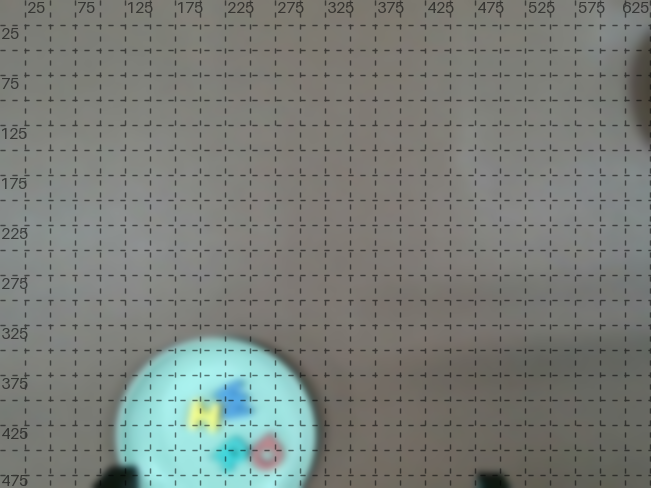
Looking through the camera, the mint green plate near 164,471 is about 57.5 centimetres away.
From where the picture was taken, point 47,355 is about 58.3 centimetres away.
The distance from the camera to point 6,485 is 57.7 centimetres.
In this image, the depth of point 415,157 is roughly 60.5 centimetres.
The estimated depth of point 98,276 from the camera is 58.8 centimetres.
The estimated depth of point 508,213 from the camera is 60.7 centimetres.
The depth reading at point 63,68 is 59.4 centimetres.
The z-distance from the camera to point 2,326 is 58.3 centimetres.
